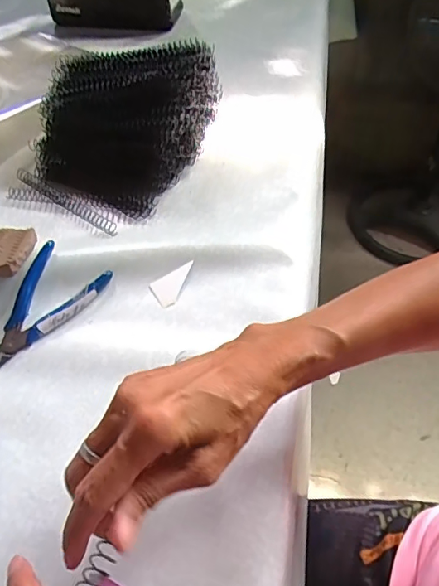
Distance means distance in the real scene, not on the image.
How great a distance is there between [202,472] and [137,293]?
224 mm

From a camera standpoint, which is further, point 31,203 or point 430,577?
point 31,203

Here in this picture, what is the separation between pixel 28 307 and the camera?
43.7 centimetres

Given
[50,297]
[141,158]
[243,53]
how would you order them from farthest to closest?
[243,53]
[141,158]
[50,297]

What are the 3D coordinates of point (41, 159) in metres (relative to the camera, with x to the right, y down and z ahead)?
(-0.201, -0.150, 0.550)

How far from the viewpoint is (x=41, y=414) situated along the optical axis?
0.38m

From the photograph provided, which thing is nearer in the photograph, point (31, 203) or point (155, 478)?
point (155, 478)

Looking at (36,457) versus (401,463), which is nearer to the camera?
(36,457)

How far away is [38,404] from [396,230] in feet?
4.90

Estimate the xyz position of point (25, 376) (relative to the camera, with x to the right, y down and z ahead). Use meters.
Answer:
(-0.155, 0.067, 0.395)

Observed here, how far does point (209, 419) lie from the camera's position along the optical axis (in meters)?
0.24

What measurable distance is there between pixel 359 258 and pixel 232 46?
102.6cm

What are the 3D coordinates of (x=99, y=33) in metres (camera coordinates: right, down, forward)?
(-0.201, -0.435, 0.816)

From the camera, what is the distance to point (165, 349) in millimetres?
406

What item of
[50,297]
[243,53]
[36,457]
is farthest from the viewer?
[243,53]

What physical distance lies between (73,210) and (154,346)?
198mm

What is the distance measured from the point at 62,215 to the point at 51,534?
12.16 inches

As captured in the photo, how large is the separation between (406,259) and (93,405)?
4.591 ft

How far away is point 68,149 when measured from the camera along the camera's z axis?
54.4 centimetres

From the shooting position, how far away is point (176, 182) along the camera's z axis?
53.9cm

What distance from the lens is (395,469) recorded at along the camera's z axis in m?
1.19

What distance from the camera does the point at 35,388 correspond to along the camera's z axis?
38.9cm

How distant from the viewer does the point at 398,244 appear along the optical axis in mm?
1635
